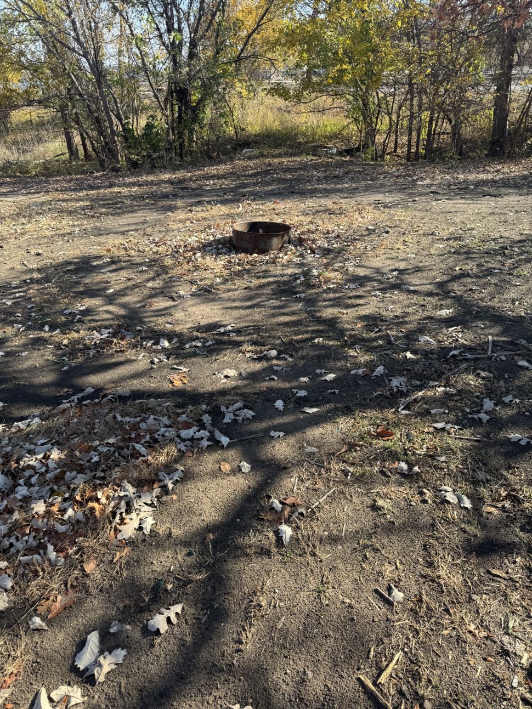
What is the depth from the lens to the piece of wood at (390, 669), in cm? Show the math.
Edge pixels: (402, 651), (378, 684)
True span parallel to the image plane ≈ 16.9 cm
Span in the image = sqrt((402 - 378)^2 + (684 - 651)^2) = 41 px
Focal length ≈ 490 px
Distance from the camera = focal length * true span / span in the image = 490 * 16.9 / 41 = 202.0 cm
